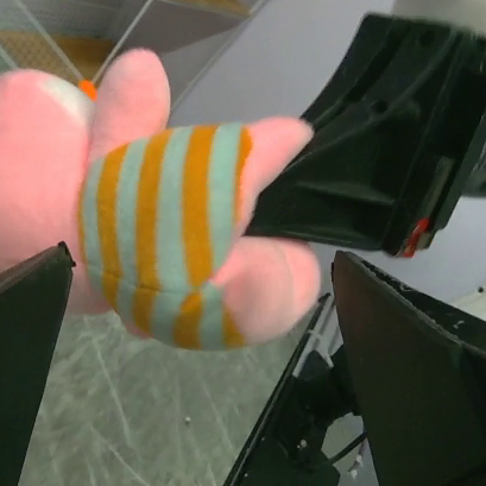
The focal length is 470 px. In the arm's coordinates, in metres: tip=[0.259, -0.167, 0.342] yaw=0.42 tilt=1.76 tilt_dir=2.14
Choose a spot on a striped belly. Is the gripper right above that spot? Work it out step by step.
Striped belly: pixel (158, 212)
Going straight down, the gripper lands at: (184, 274)
Offset right in the picture ≈ -0.016 m
Offset up in the picture ≈ 0.013 m
Picture right, in the arm's axes = (cos(yaw), sin(yaw)) = (cos(0.42), sin(0.42)) = (0.913, 0.408)
Picture up, in the arm's axes = (-sin(yaw), cos(yaw)) = (-0.408, 0.913)
Move = offset right × picture right + offset up × picture up = -0.016 × (0.913, 0.408) + 0.013 × (-0.408, 0.913) = (-0.020, 0.005) m
New position = tip + move = (0.259, -0.167) + (-0.020, 0.005) = (0.239, -0.162) m
Distance to move = √((-0.020)² + 0.005²) = 0.021 m
Lined up (within 0.02 m)? 0.021 ≥ 0.02, so no
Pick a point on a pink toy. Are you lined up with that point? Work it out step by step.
Pink toy: pixel (11, 171)
Going straight down, the gripper lands at: (184, 274)
Offset right in the picture ≈ -0.061 m
Offset up in the picture ≈ 0.034 m
Picture right, in the arm's axes = (cos(yaw), sin(yaw)) = (cos(0.42), sin(0.42)) = (0.913, 0.408)
Picture up, in the arm's axes = (-sin(yaw), cos(yaw)) = (-0.408, 0.913)
Move = offset right × picture right + offset up × picture up = -0.061 × (0.913, 0.408) + 0.034 × (-0.408, 0.913) = (-0.070, 0.006) m
New position = tip + move = (0.259, -0.167) + (-0.070, 0.006) = (0.189, -0.161) m
Distance to move = √((-0.070)² + 0.006²) = 0.070 m
Lined up (within 0.02 m)? 0.070 ≥ 0.02, so no
